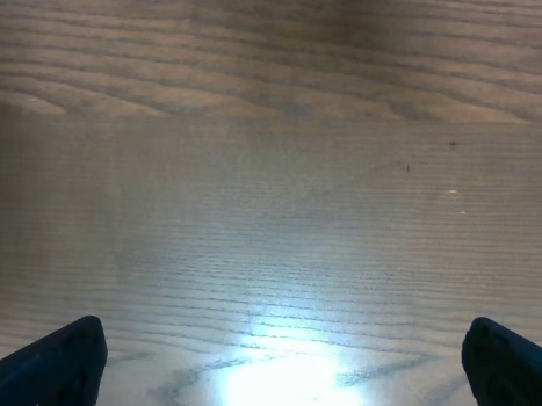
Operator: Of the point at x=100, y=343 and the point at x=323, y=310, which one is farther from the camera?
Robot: The point at x=323, y=310 lies farther out.
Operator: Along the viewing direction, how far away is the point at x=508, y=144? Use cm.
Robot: About 27.6cm from the camera.
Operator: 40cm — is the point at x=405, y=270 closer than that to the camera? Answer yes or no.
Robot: Yes.
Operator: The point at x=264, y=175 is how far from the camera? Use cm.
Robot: Around 28.0cm.
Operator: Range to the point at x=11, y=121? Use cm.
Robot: 28.0cm from the camera.
